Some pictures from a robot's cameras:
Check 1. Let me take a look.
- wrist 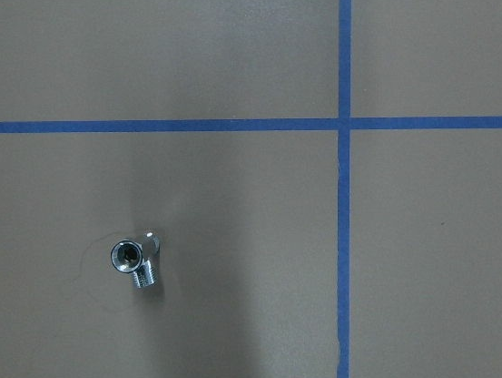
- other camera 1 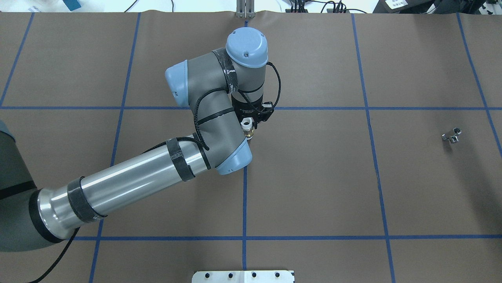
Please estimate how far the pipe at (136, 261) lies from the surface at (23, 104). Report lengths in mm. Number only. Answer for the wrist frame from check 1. 181
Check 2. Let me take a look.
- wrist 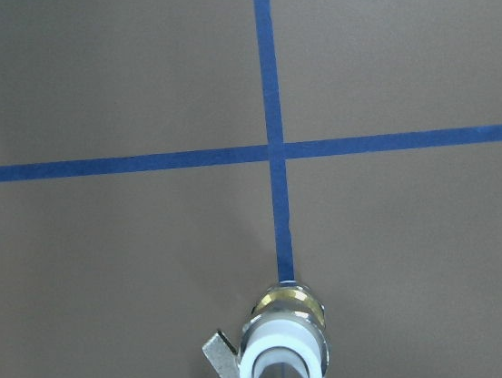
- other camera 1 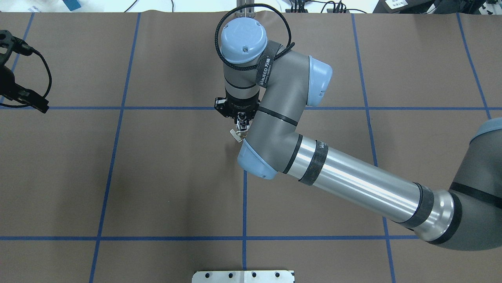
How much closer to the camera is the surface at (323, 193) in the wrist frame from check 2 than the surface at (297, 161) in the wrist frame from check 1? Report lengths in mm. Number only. 100
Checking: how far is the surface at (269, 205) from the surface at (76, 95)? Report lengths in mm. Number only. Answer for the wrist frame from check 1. 195
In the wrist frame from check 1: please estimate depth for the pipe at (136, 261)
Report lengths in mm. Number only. 316
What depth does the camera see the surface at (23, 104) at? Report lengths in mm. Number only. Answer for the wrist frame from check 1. 367
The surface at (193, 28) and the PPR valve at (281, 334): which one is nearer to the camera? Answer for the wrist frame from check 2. PPR valve at (281, 334)
